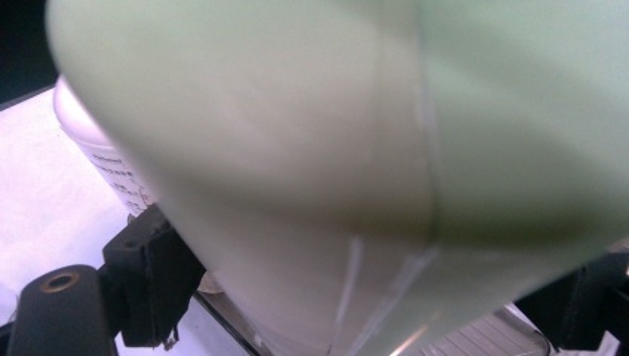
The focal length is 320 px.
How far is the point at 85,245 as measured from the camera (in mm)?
257

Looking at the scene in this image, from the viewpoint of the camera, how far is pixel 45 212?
27.1 cm

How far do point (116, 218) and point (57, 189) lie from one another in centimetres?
6.7

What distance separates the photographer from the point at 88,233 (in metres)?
0.262

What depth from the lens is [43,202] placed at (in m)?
0.276

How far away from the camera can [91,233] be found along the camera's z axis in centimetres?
26.2

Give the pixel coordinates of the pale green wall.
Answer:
(371, 162)

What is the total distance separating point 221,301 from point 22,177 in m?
0.222

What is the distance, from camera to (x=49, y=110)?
1.105ft

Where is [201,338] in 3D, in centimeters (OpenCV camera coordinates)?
(-7.9, 11.2, 22.3)

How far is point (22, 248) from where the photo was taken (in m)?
0.252

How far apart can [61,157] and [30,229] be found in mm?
74

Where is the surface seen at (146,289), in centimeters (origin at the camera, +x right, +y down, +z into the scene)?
(-3.4, 2.3, 6.4)

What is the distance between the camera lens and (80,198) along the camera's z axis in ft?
0.921
